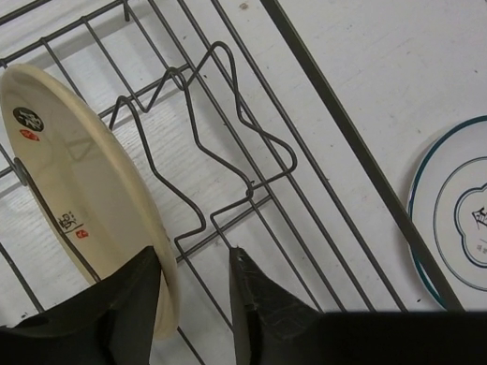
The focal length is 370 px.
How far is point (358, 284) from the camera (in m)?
0.294
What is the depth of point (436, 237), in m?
0.306
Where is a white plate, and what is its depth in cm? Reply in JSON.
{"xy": [95, 193], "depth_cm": 20.5}
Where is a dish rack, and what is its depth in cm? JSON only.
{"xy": [185, 87], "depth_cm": 27.8}
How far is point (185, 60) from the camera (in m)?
0.276
